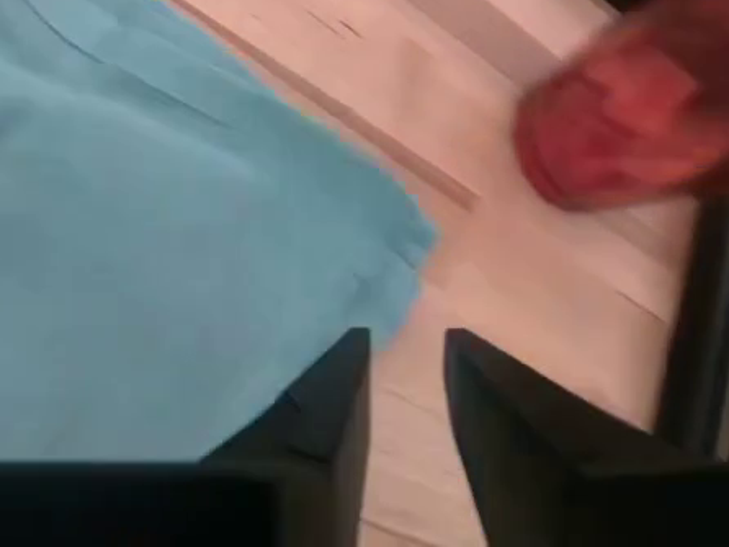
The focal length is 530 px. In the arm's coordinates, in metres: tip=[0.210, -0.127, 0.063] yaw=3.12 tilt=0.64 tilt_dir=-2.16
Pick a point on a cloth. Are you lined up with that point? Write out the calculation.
Cloth: at (118, 239)
Spot straight below the gripper: (303, 347)
Offset right in the image ≈ -0.061 m
Offset up in the image ≈ 0.033 m
Image right, in the arm's axes = (cos(yaw), sin(yaw)) = (cos(3.12), sin(3.12)) = (-1.000, 0.022)
Image up, in the arm's axes = (-sin(yaw), cos(yaw)) = (-0.022, -1.000)
Move = offset right × image right + offset up × image up = -0.061 × (-1.000, 0.022) + 0.033 × (-0.022, -1.000) = (0.060, -0.034) m
New position = tip + move = (0.210, -0.127) + (0.060, -0.034) = (0.270, -0.161) m
Distance to move = √(0.060² + (-0.034)²) = 0.069 m
Lined up (within 0.02 m)? 0.069 ≥ 0.02, so no
